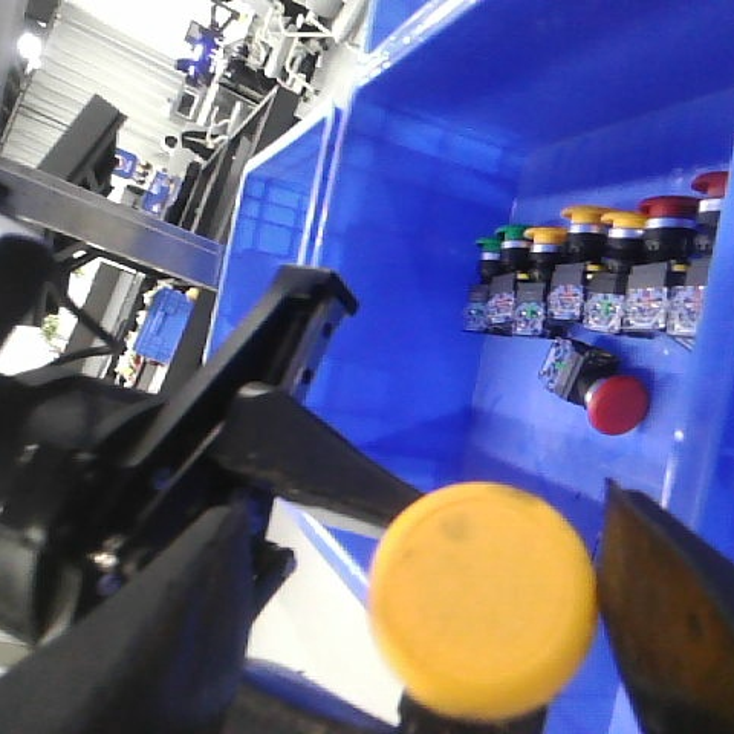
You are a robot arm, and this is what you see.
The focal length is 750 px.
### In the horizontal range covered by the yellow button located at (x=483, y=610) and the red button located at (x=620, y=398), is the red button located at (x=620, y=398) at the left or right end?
Right.

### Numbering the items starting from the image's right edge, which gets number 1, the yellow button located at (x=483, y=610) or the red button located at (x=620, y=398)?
The red button.

